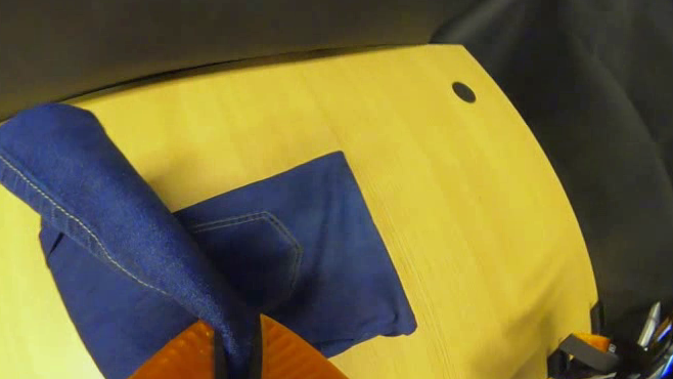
Q: What's the depth of the spot at pixel (84, 0) in this frame? Answer in millimeters.
A: 179 mm
Q: Please tell me the depth of the spot at pixel (520, 176) as seen from the camera. Answer in millimeters.
A: 527 mm
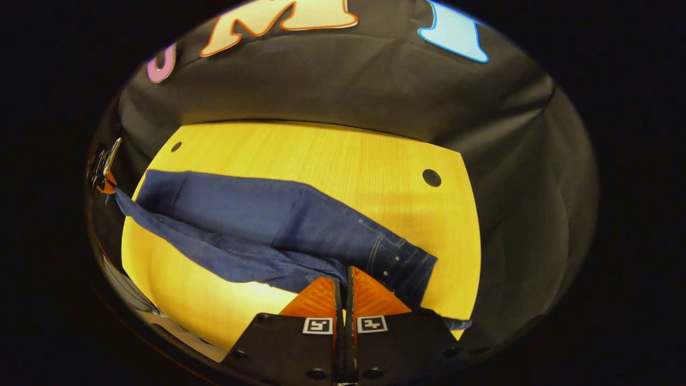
Q: What's the depth of the spot at pixel (216, 293) in this frame? Answer in millimeters.
A: 222 mm
Q: Please tell me the depth of the spot at pixel (248, 139) as seen from the camera. Answer in millimeters.
A: 429 mm
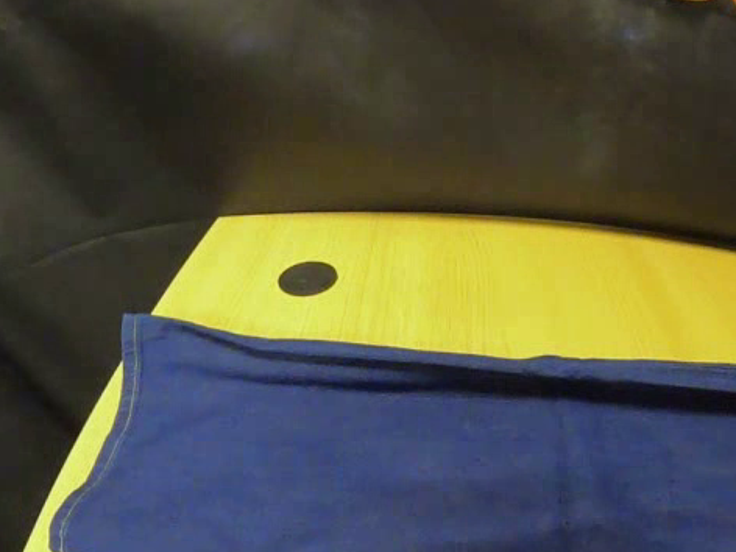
Q: What's the depth of the spot at pixel (89, 306) in this frame? Answer in millimeters.
A: 592 mm
Q: Please tell me the depth of the spot at pixel (509, 203) as seen from the camera. Answer in millimeters.
A: 497 mm
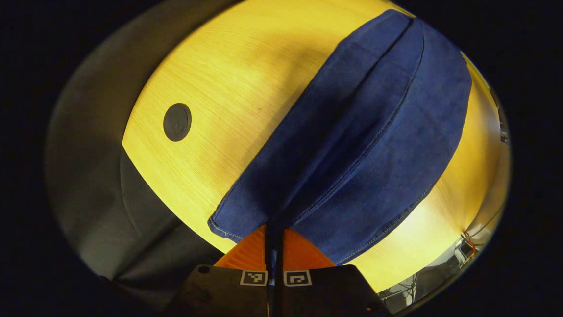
Q: What's the depth of the spot at pixel (322, 146) in this frame? Answer in millimeters.
A: 143 mm
Q: Please tell me the depth of the spot at pixel (375, 176) as seen from the camera. Answer in millimeters.
A: 139 mm
